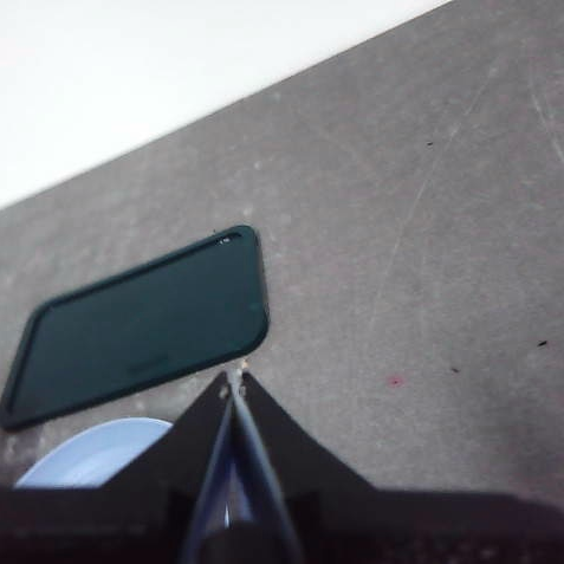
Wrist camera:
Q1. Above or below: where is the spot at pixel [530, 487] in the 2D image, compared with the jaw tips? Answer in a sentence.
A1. In the 2D image, the spot at pixel [530, 487] is below the jaw tips.

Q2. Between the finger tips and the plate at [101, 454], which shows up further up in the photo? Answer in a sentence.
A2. The finger tips are further up in the photo.

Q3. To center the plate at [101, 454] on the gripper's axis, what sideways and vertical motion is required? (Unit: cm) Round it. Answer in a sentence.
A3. In the gripper frame, pointing the fingers straight at the plate at [101, 454] calls for a shift of 10 cm to the left and 19 cm down.

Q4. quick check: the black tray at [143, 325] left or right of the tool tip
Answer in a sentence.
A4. Aligning the TCP with the black tray at [143, 325] requires a shift to the left.

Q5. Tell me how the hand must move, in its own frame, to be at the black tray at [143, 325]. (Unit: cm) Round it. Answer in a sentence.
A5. The hand-frame displacement from the fingertips to the black tray at [143, 325] is 8 cm to the left, 14 cm down and 33 cm forward.

